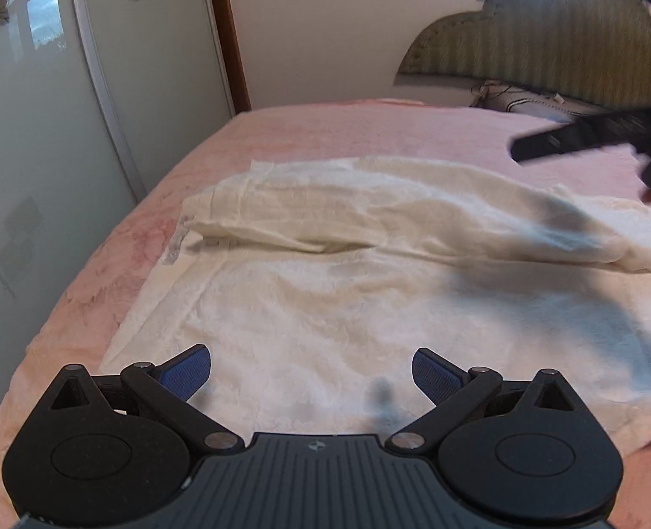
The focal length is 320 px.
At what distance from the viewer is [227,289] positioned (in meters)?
0.257

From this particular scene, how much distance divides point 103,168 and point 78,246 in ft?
0.670

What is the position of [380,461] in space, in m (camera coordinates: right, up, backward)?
(0.011, -0.039, -0.054)

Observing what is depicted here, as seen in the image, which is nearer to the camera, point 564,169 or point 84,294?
point 84,294

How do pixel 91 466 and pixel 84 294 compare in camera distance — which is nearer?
pixel 91 466

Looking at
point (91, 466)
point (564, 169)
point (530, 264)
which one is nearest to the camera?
point (91, 466)

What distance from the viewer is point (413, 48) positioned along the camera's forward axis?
1107mm

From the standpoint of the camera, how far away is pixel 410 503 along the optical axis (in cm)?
4.2

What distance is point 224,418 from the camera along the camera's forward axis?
166 mm

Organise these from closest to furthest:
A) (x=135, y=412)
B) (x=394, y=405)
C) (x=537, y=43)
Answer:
(x=135, y=412)
(x=394, y=405)
(x=537, y=43)

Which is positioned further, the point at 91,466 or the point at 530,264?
the point at 530,264

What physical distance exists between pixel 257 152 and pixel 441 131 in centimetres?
32.3

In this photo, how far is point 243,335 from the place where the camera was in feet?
0.716

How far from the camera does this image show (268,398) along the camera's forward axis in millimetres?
179

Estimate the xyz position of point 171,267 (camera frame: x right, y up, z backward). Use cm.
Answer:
(-15.0, -0.2, -28.7)

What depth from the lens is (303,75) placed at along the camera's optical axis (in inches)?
50.84

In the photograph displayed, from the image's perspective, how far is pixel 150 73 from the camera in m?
0.763

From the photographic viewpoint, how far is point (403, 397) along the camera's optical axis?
177mm

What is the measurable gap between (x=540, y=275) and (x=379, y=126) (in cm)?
40.5

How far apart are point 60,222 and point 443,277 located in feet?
2.357

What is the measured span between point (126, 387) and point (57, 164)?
70.3 cm

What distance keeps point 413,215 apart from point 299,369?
16.3 cm

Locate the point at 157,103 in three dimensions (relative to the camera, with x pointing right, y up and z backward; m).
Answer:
(-0.532, 0.520, -0.821)
